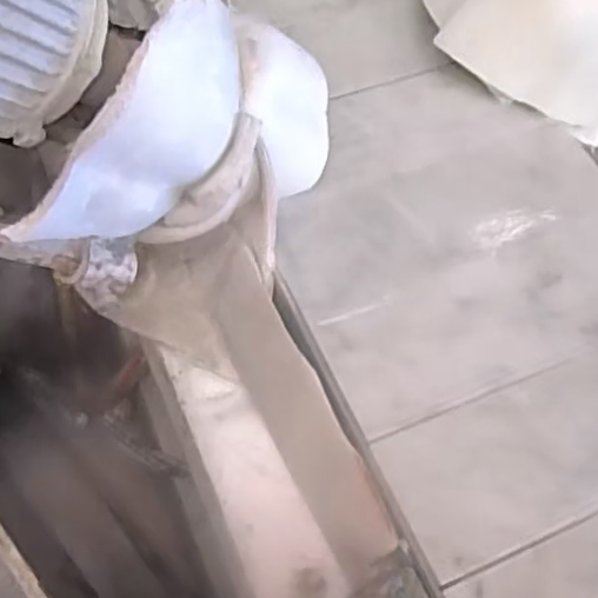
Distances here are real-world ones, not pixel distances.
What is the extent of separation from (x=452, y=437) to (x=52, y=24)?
384 millimetres

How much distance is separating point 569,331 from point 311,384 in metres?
0.205

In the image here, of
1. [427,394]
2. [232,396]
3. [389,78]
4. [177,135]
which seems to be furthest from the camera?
[389,78]

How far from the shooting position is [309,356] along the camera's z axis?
57.3 cm

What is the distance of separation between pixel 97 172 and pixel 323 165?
0.220 metres

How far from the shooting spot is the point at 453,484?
533 mm

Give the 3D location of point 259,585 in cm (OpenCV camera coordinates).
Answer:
(-3.0, 21.1, 56.4)

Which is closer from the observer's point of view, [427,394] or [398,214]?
[427,394]

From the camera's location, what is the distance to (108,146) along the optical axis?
0.461 meters

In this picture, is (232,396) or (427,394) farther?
(232,396)

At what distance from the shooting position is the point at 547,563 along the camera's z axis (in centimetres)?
51.8

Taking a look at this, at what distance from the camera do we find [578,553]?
52.3cm

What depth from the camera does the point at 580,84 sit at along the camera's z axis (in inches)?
27.56

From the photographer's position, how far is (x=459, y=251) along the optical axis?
63.3 centimetres

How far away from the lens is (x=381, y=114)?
2.251ft

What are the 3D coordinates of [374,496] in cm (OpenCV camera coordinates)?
(5.2, 13.7, 53.9)

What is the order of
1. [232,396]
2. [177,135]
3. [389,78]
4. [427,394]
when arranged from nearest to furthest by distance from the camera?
1. [177,135]
2. [427,394]
3. [232,396]
4. [389,78]

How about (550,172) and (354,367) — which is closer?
(354,367)

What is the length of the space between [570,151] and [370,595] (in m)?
0.417

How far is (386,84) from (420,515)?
392mm

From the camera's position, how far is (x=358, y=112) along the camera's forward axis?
2.248 feet

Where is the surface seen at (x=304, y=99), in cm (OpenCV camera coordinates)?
(0.4, -16.4, 61.2)

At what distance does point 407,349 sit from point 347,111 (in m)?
0.237
